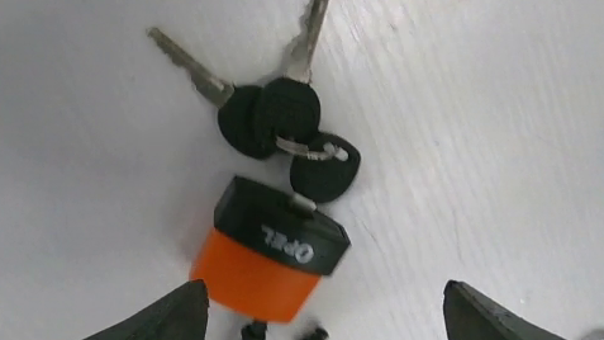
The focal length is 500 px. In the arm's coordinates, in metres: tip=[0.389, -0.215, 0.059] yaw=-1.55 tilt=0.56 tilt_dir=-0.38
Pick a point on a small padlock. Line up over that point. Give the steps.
Small padlock: at (267, 253)
Where the gripper would land: (310, 262)
Error right in the image: about -0.014 m
Error up in the image: about 0.005 m
Image right, in the arm's axes = (cos(yaw), sin(yaw)) = (cos(-1.55), sin(-1.55)) = (0.021, -1.000)
Image up, in the arm's axes = (-sin(yaw), cos(yaw)) = (1.000, 0.021)
Move = error right * image right + error up * image up = -0.014 * (0.021, -1.000) + 0.005 * (1.000, 0.021) = (0.005, 0.014) m
Target = tip + move = (0.389, -0.215) + (0.005, 0.014) = (0.394, -0.201) m
Length of the move = sqrt(0.005^2 + 0.014^2) = 0.015 m
Lined up before the move (within 0.02 m)? 0.015 < 0.02, so yes
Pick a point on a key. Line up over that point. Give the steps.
Key: at (320, 182)
Where the gripper would land: (310, 262)
Error right in the image: about 0.006 m
Error up in the image: about 0.026 m
Image right, in the arm's axes = (cos(yaw), sin(yaw)) = (cos(-1.55), sin(-1.55)) = (0.021, -1.000)
Image up, in the arm's axes = (-sin(yaw), cos(yaw)) = (1.000, 0.021)
Move = error right * image right + error up * image up = 0.006 * (0.021, -1.000) + 0.026 * (1.000, 0.021) = (0.026, -0.005) m
Target = tip + move = (0.389, -0.215) + (0.026, -0.005) = (0.415, -0.220) m
Length of the move = sqrt(0.026^2 + (-0.005)^2) = 0.026 m
Lined up before the move (within 0.02 m)? 0.026 >= 0.02, so no
